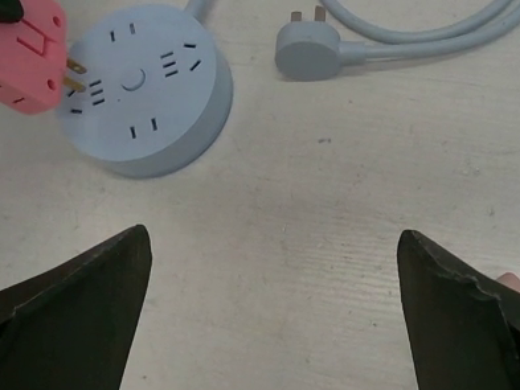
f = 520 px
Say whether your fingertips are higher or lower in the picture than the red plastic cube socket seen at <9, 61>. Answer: Lower
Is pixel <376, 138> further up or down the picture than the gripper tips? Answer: Up
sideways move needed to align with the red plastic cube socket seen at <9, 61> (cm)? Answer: 12.5 cm left
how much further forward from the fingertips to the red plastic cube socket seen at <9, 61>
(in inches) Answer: Approximately 4.3 in
